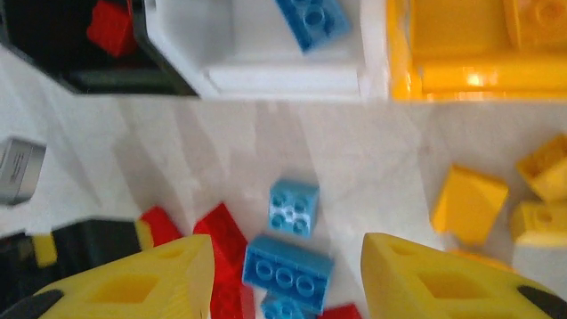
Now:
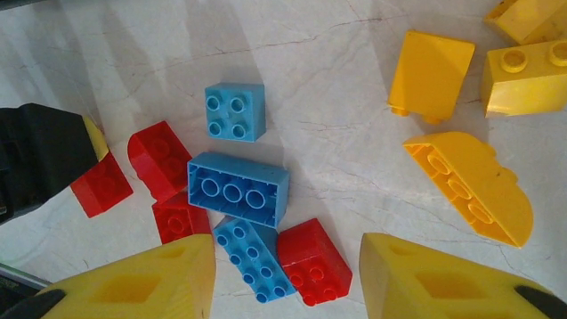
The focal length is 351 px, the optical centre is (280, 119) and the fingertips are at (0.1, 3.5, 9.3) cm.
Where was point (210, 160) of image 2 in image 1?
[266, 246]
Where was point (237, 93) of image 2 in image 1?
[300, 197]
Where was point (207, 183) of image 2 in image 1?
[261, 265]
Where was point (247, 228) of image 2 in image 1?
[294, 308]
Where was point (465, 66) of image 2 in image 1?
[498, 205]
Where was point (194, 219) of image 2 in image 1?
[244, 294]
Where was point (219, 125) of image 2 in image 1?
[280, 220]
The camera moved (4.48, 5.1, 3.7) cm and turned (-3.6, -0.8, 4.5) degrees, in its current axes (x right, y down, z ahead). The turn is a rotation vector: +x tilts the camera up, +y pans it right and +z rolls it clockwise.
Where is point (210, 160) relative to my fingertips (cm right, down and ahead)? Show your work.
In image 1: (266, 246)
Lens distortion: small
With the camera's turn undone = (266, 246) rotated by (3.6, 0.8, -4.5) degrees = (280, 222)
Disparity in x = 280 - 210 = 70 px
Pixels from centre = 280 - 280 = 0 px
Depth = (focal length * move right - pixels from centre * move ahead) / disparity = (351 * 4.48 - 0 * 3.7) / 70 = (1572.48 - 0) / 70 = 1572.48 / 70 = 22.5 cm
Right of the camera = (x - centre x) * depth / focal length = (210 - 280) * 22.5 / 351 = -4.5 cm
Down from the camera = (y - centre y) * depth / focal length = (160 - 119) * 22.5 / 351 = 2.6 cm
From the fingertips = (right, down, depth) - fingertips = (-4.5, 2.6, 22.5) - (0.1, 3.5, 9.3) = (-4.6, -0.9, 13.2) cm
If I closed now, would that point be between the fingertips? no
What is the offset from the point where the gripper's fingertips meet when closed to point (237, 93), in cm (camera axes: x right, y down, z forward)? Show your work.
In image 1: (300, 197)
Lens distortion: small
With the camera's turn undone = (300, 197) rotated by (3.6, 0.8, -4.5) degrees = (310, 172)
Disparity in y = 172 - 93 = 79 px
Pixels from centre = 172 - 119 = 53 px
Depth = (focal length * move down - pixels from centre * move ahead) / disparity = (351 * 5.1 - 53 * 3.7) / 79 = (1790.1 - 196.1) / 79 = 1594 / 79 = 20.2 cm
Right of the camera = (x - centre x) * depth / focal length = (237 - 280) * 20.2 / 351 = -2.5 cm
Down from the camera = (y - centre y) * depth / focal length = (93 - 119) * 20.2 / 351 = -1.5 cm
From the fingertips = (right, down, depth) - fingertips = (-2.5, -1.5, 20.2) - (0.1, 3.5, 9.3) = (-2.6, -5.0, 10.9) cm
If I closed now, would that point be between the fingertips? no
